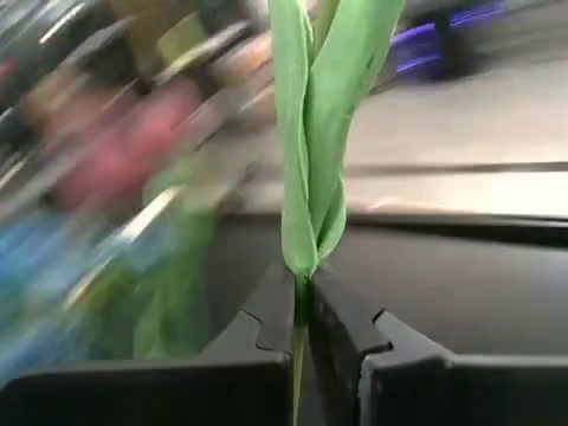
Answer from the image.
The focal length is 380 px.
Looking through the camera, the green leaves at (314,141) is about 10 cm away.
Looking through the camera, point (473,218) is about 48 cm away.
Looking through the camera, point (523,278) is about 40 cm away.
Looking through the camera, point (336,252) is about 54 cm away.
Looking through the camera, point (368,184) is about 194 cm away.
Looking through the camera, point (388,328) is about 7 cm away.
